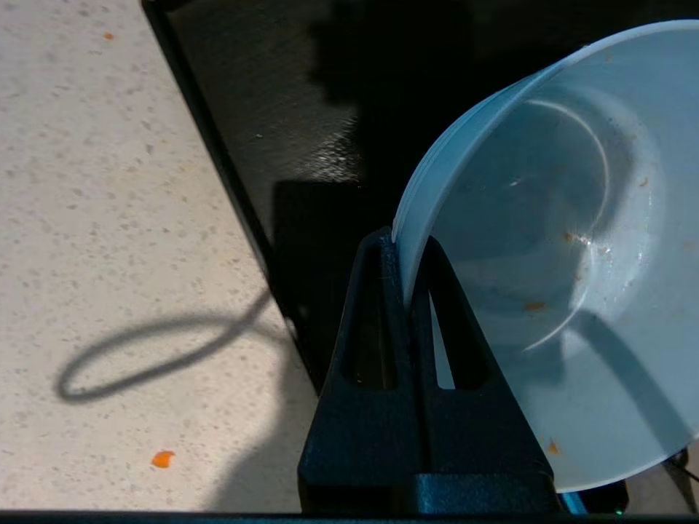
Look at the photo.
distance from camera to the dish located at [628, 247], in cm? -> 16
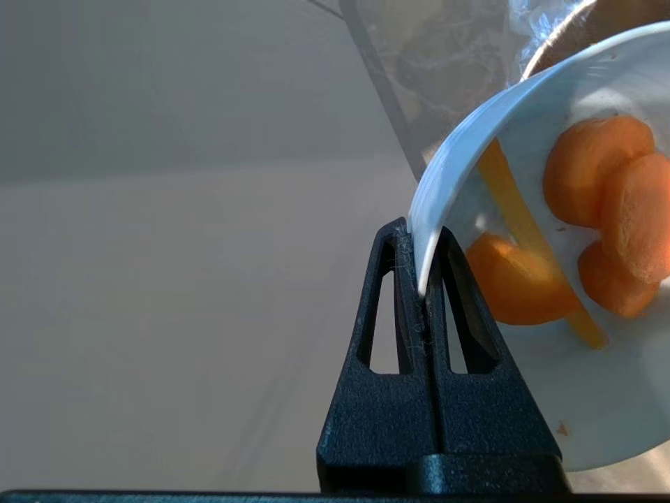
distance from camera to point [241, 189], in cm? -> 30
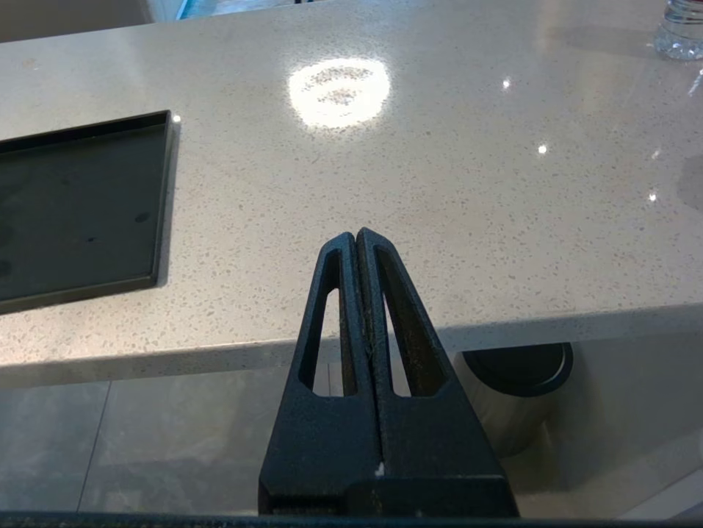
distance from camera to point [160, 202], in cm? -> 41
